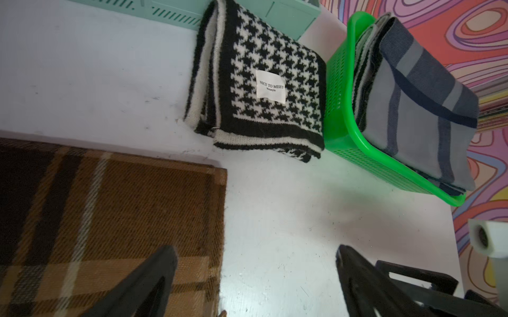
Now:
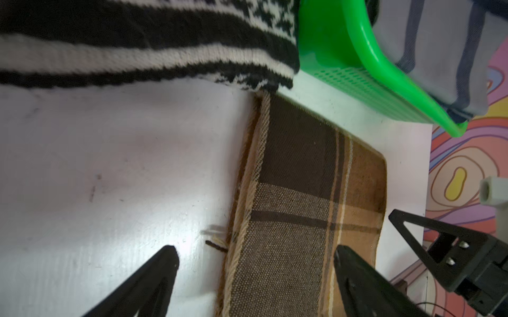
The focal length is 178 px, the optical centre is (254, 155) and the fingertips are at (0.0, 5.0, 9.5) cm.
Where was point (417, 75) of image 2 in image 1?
[401, 157]
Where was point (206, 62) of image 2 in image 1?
[282, 143]
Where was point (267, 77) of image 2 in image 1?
[307, 151]
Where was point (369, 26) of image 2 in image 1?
[359, 131]
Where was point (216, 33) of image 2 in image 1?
[289, 132]
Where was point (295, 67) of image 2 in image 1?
[322, 147]
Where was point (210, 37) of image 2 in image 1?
[286, 134]
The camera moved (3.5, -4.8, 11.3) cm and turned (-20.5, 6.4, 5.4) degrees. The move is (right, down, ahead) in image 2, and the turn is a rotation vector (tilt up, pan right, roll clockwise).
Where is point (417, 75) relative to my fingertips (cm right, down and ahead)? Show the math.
In image 1: (401, 157)
Lens distortion: small
With the camera's turn undone = (401, 157) rotated by (20.5, -6.4, -5.4) degrees = (376, 80)
Shift in x = 376 - 417 = -41 px
Pixels from centre = 376 - 254 = 122 px
Depth = (focal length · move right - pixels from centre · move ahead) / shift = (178 · 3.5 - 122 · 11.3) / (-41) = (623 - 1378.6) / (-41) = -755.6 / (-41) = 18.4 cm
Right of the camera ≈ 16.9 cm
Down from the camera ≈ -7.8 cm
From the fingertips = (right, down, depth) - fingertips = (16.9, -7.8, 18.4) - (0.0, 5.0, 9.5) = (16.9, -12.8, 8.9) cm
Is that point where the fingertips would close? no
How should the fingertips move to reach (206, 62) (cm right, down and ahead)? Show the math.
In image 1: (282, 143)
Lens distortion: small
With the camera's turn undone = (282, 143) rotated by (20.5, -6.4, -5.4) degrees = (259, 73)
Shift in x = 259 - 206 = 53 px
Pixels from centre = 259 - 254 = 5 px
Depth = (focal length · move right - pixels from centre · move ahead) / shift = (178 · 3.5 - 5 · 11.3) / 53 = (623 - 56.5) / 53 = 566.5 / 53 = 10.7 cm
Right of the camera ≈ -2.9 cm
Down from the camera ≈ -5.3 cm
From the fingertips = (right, down, depth) - fingertips = (-2.9, -5.3, 10.7) - (0.0, 5.0, 9.5) = (-2.9, -10.3, 1.2) cm
Is that point where the fingertips would close? no
